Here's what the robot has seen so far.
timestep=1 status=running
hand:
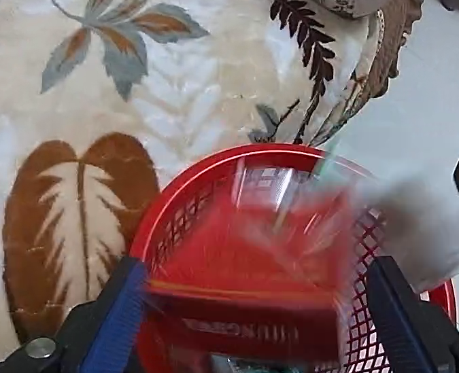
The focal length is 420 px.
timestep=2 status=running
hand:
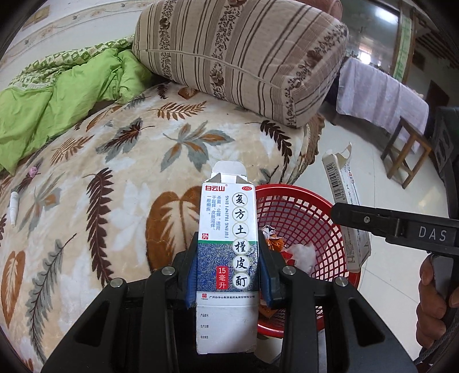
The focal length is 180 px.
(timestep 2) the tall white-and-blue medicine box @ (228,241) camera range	9.5 cm.
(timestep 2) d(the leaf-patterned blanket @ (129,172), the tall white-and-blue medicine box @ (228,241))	24.7 cm.
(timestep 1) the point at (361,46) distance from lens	44.3 cm.
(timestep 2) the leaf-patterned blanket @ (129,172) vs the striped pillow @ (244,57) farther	The striped pillow.
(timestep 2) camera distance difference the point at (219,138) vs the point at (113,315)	29.8 cm.
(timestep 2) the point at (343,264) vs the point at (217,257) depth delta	10.6 cm.
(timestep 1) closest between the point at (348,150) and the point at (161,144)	The point at (161,144).
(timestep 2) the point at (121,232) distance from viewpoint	19.2 cm.
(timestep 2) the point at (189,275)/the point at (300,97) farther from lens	The point at (300,97).
